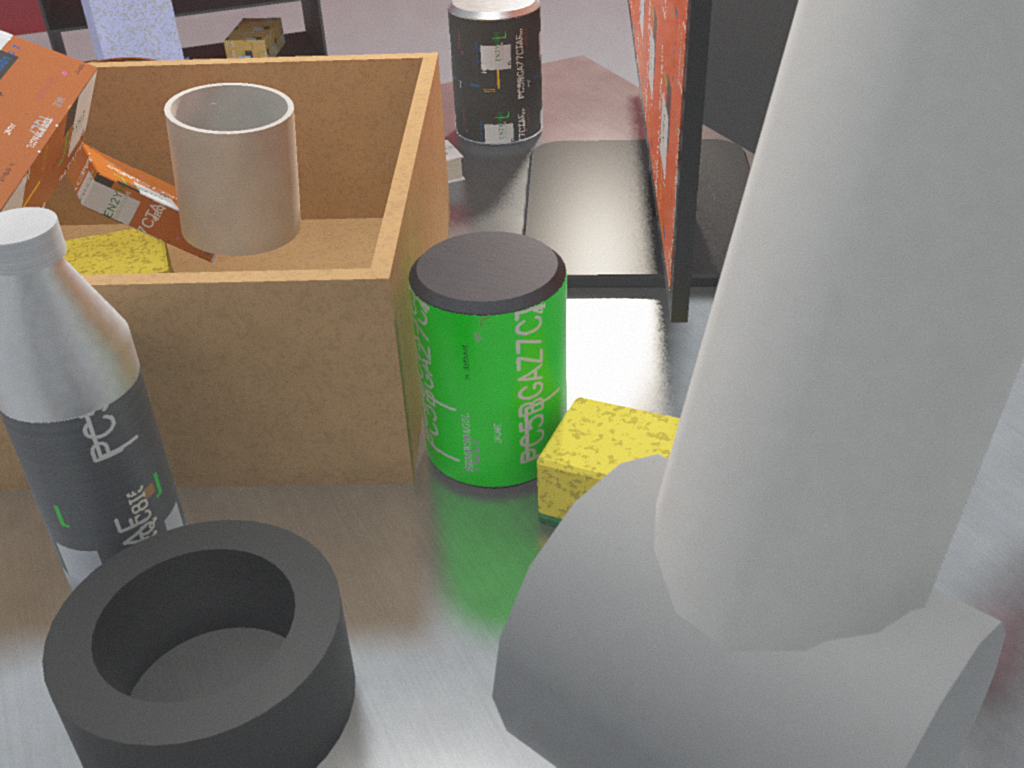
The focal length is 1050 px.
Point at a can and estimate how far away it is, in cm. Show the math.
Pixel: (496, 70)
Opposite edges: (452, 73), (541, 72)
Size in the image = √((541 − 452)² + (73 − 72)²) = 89 px
Real size ≈ 7.2 cm
Distance from the camera = focal length × real size / size in the image = 1050 × 7.2 / 89 = 84.9 cm
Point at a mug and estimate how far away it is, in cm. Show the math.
Pixel: (235, 168)
Opposite edges: (226, 83), (245, 255)
Size in the image = √((245 − 226)² + (255 − 83)²) = 173 px
Real size ≈ 10.6 cm
Distance from the camera = focal length × real size / size in the image = 1050 × 10.6 / 173 = 64.3 cm
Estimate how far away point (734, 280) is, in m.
0.22
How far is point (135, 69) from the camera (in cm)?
70.5
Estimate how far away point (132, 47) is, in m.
1.85
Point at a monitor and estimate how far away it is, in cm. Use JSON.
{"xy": [613, 181], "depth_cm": 78.7}
